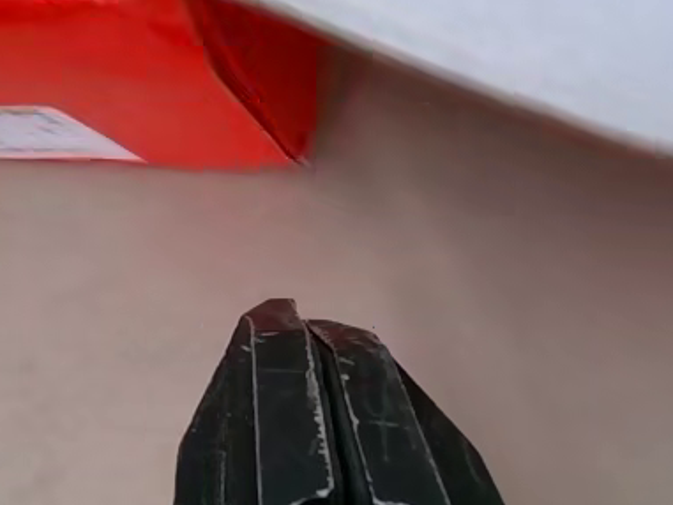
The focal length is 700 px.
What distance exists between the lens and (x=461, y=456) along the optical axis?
6.8 centimetres

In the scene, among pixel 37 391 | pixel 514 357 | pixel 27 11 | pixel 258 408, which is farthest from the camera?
pixel 37 391

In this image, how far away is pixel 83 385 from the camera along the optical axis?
0.16 metres

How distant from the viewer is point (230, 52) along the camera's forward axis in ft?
0.38

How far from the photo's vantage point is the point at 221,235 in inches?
6.41

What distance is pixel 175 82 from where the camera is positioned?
123 millimetres

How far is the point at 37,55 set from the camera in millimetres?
120

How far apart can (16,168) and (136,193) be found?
39mm

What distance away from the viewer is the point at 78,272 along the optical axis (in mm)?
170

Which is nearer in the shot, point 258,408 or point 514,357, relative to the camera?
point 258,408

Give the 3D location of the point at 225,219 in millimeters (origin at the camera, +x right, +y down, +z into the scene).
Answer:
(-26, -8, 164)

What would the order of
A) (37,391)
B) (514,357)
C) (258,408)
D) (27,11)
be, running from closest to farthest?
1. (258,408)
2. (27,11)
3. (514,357)
4. (37,391)

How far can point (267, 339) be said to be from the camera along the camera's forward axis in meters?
0.08

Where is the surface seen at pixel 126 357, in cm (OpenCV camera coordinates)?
(-5.0, 2.5, 16.2)

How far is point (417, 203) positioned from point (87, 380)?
0.09 meters

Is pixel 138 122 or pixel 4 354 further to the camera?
pixel 4 354

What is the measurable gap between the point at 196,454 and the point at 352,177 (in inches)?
3.92

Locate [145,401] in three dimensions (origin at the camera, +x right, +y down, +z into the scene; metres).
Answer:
(-0.044, 0.035, 0.158)

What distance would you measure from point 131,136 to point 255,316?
81mm

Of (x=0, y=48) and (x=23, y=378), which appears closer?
(x=0, y=48)

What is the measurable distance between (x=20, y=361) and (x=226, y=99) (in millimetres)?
91

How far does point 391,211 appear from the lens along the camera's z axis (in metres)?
0.15

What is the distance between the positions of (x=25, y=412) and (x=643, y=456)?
137mm
